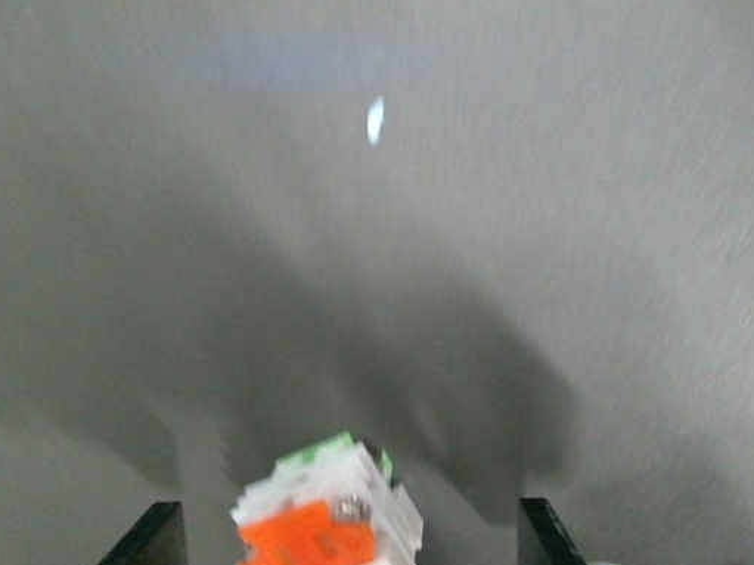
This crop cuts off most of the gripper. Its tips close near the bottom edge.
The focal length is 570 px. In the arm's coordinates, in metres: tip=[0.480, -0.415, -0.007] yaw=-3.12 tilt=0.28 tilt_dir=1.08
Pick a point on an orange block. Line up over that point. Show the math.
Orange block: pixel (332, 553)
Where the gripper would land: (353, 538)
Offset right in the image ≈ 0.001 m
Offset up in the image ≈ 0.020 m, after correcting for the viewing angle (in raw pixels, the point is below the landing spot)
Image right, in the arm's axes = (cos(yaw), sin(yaw)) = (cos(-3.12), sin(-3.12)) = (-1.000, -0.022)
Image up, in the arm's axes = (-sin(yaw), cos(yaw)) = (0.022, -1.000)
Move = offset right × image right + offset up × image up = 0.001 × (-1.000, -0.022) + 0.020 × (0.022, -1.000) = (-0.001, -0.020) m
New position = tip + move = (0.480, -0.415) + (-0.001, -0.020) = (0.479, -0.435) m
Distance to move = √((-0.001)² + (-0.020)²) = 0.02002 m
Already lined up (within 0.02 m)? 0.02002 ≥ 0.02, so no
